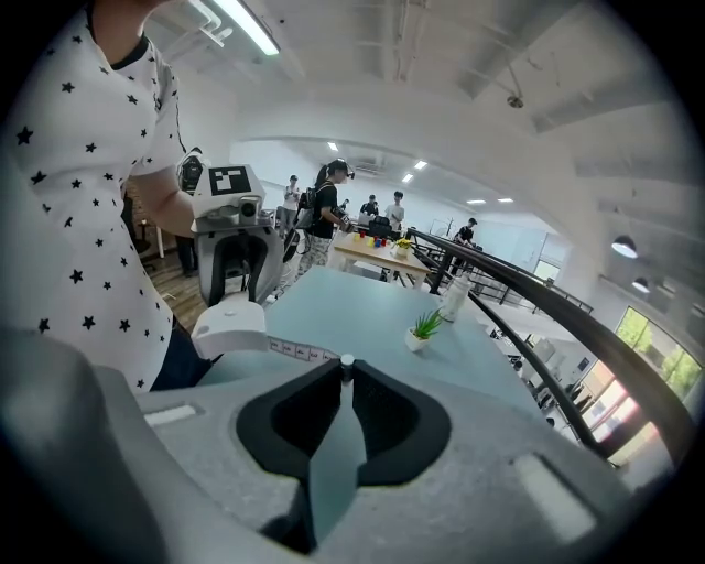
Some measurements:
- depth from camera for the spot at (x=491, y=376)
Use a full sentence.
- The camera is separated from the spot at (x=491, y=376) by 0.342 m.
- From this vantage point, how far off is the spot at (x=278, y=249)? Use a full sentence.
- Measured from the camera, the spot at (x=278, y=249) is 0.194 m away.
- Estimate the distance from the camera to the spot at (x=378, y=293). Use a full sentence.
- Along the camera's viewing axis, the spot at (x=378, y=293) is 0.692 m out.
